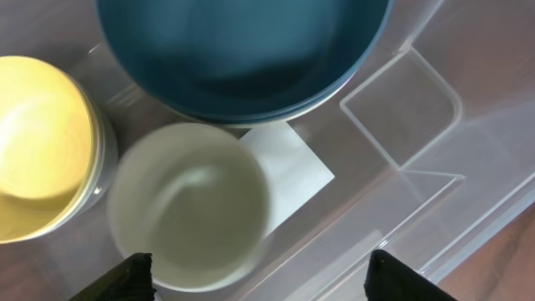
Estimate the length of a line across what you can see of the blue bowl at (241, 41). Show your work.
Actual size ≈ 14.4 cm
Edge pixels: (109, 45), (373, 45)
Size in the image = 373 - 109 = 264 px
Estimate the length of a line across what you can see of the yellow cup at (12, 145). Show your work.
Actual size ≈ 11.8 cm
Edge pixels: (12, 56), (12, 241)
Size in the image = 241 - 56 = 185 px
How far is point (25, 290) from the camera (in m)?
0.27
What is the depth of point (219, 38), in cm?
24.7
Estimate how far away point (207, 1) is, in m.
0.25
